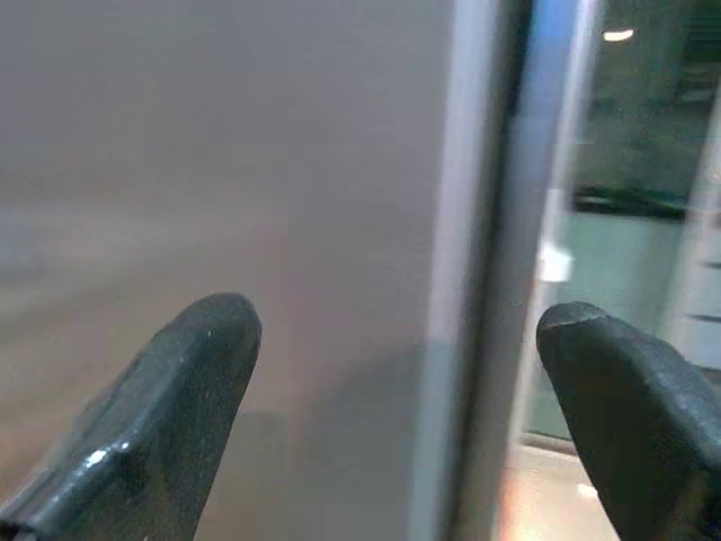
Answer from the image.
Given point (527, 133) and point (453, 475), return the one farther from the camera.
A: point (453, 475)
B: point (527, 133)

A

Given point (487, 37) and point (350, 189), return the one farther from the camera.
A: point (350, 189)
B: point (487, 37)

A

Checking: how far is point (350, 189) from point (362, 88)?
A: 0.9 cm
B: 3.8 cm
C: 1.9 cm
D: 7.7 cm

B

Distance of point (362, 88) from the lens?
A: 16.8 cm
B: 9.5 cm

A

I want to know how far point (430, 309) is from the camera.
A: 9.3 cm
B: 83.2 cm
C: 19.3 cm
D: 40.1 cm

C

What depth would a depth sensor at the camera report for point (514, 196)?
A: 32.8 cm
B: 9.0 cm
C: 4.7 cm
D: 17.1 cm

D

